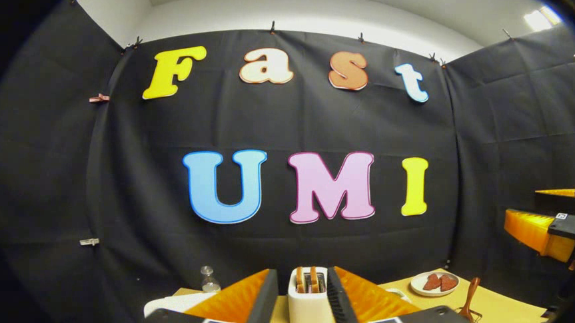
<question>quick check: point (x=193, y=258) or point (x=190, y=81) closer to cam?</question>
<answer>Point (x=193, y=258) sits closer.</answer>
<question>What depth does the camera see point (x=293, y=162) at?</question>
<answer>It's 32.0 in away.</answer>
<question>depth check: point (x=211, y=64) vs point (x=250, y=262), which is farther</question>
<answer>The more distant is point (x=211, y=64).</answer>
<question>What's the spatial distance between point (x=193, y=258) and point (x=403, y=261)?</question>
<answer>Somewhere around 36.3 in.</answer>
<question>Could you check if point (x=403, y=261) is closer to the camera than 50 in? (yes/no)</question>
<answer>yes</answer>
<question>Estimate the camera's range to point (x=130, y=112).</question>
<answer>Point (x=130, y=112) sits about 30.4 in away.</answer>
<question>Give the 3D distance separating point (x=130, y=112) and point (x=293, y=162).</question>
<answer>Somewhere around 31.4 in.</answer>
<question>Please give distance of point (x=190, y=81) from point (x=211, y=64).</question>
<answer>Around 5.2 in, point to point.</answer>
